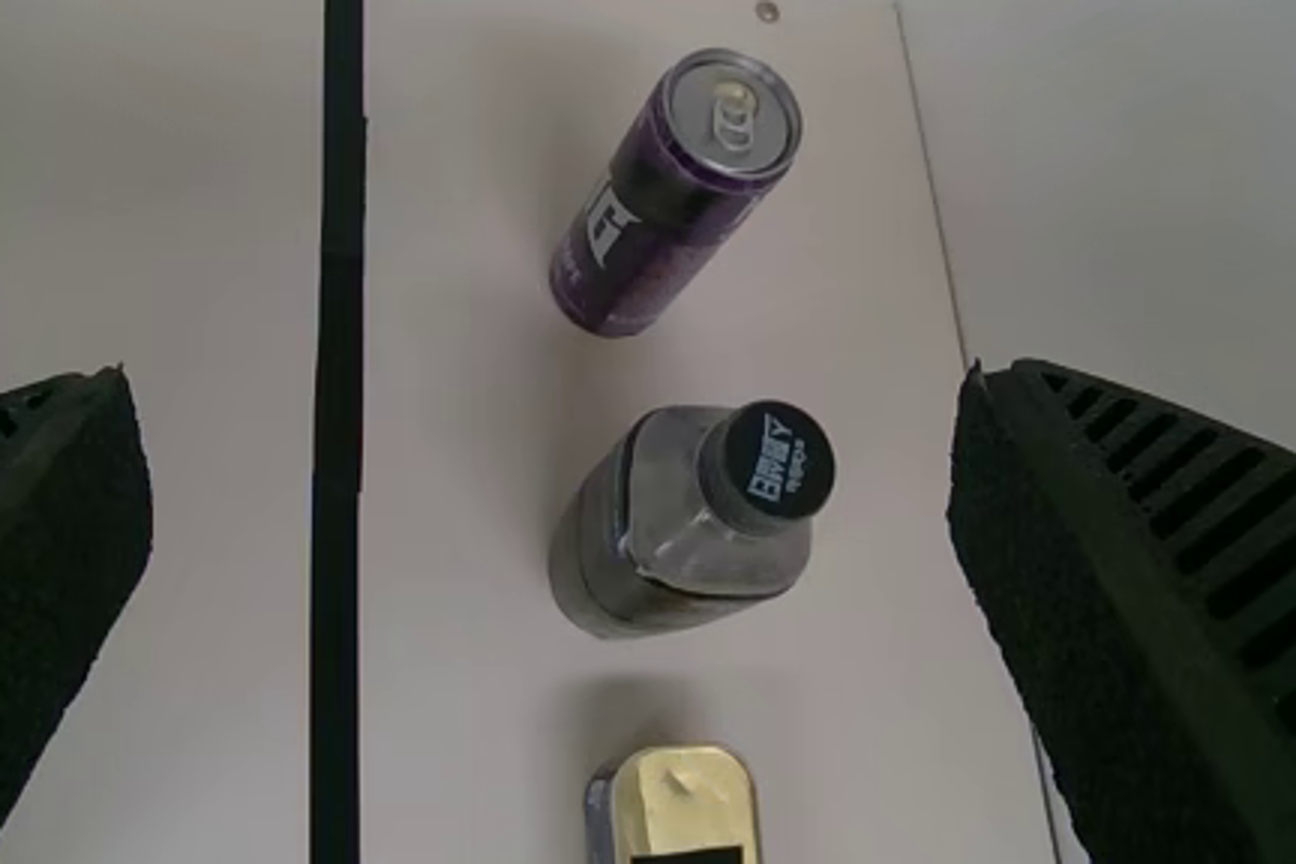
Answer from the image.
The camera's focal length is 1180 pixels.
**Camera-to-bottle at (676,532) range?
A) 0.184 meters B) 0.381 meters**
B

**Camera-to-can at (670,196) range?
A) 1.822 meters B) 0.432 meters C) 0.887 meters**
B

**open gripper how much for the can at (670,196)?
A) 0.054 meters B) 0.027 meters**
A

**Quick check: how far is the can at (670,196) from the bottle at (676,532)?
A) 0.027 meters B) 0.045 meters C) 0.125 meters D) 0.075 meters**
C

